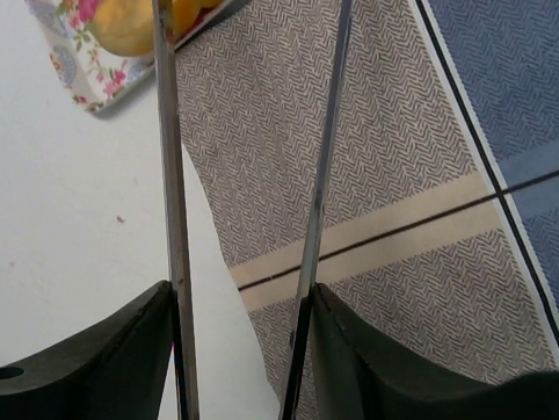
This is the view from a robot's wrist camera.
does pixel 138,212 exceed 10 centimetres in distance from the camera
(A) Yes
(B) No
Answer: (A)
